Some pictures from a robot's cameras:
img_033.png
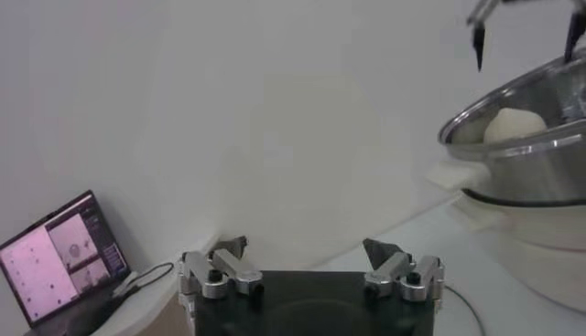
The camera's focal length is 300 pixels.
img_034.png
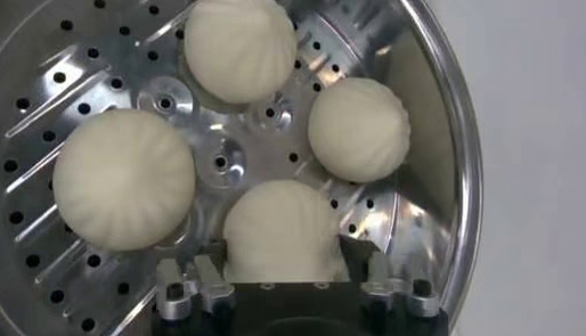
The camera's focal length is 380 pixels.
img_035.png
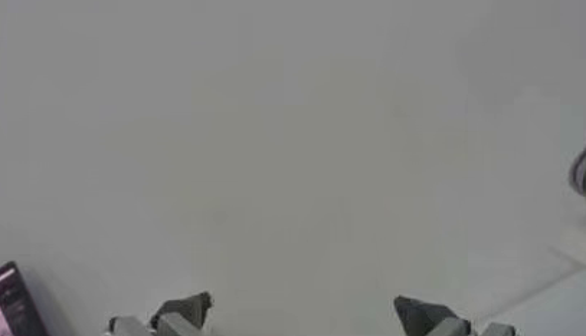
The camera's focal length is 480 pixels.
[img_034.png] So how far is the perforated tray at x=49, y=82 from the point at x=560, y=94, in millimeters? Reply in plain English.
Best guess: 530 mm.
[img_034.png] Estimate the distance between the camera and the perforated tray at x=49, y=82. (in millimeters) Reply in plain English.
It's about 209 mm away.
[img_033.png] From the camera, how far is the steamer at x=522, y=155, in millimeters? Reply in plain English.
The steamer at x=522, y=155 sits about 279 mm away.
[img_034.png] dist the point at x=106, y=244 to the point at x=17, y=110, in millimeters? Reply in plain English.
Estimated: 94 mm.
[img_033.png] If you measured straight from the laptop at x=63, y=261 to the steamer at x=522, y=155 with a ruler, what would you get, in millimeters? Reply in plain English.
They're about 956 mm apart.
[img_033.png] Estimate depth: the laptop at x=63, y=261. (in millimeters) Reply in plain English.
The camera is 751 mm from the laptop at x=63, y=261.
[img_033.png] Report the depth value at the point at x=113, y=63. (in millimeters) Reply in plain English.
That's 687 mm.
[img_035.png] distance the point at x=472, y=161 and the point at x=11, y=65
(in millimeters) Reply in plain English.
Straight line: 701 mm.
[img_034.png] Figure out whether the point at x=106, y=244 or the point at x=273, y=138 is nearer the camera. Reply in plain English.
The point at x=106, y=244 is nearer the lens.
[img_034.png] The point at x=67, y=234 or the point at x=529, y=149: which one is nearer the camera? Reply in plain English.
It looks like the point at x=67, y=234 is nearer.
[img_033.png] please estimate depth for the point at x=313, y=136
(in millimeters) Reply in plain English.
Its depth is about 691 mm.
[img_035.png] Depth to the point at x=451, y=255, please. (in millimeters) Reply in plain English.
The camera is 688 mm from the point at x=451, y=255.
